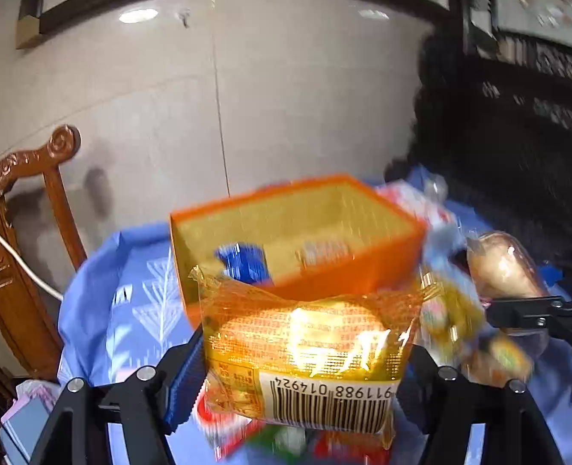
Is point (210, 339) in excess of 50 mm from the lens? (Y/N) Y
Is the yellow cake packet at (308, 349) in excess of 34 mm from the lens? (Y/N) Y
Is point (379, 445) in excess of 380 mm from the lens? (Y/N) N
